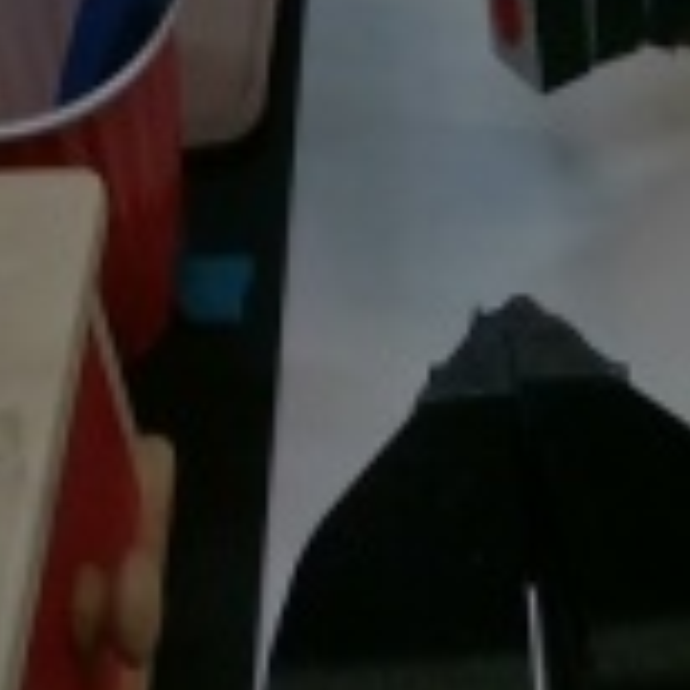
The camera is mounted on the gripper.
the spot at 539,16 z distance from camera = 31.9 centimeters.
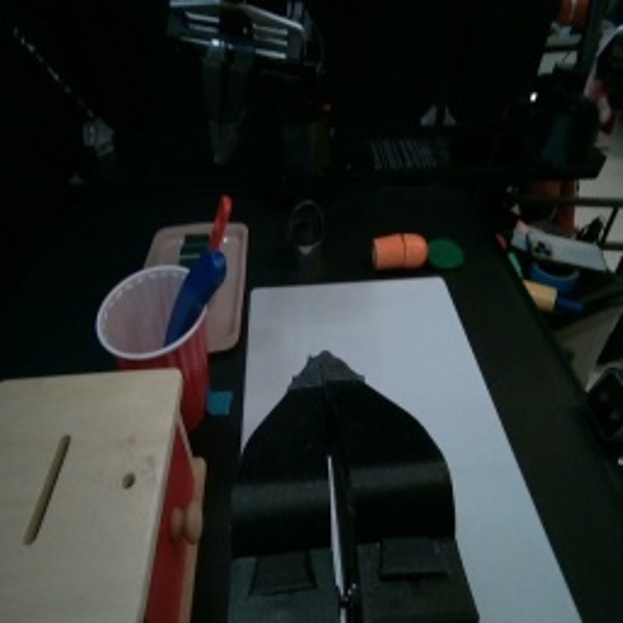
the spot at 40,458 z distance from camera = 24.4 centimeters.
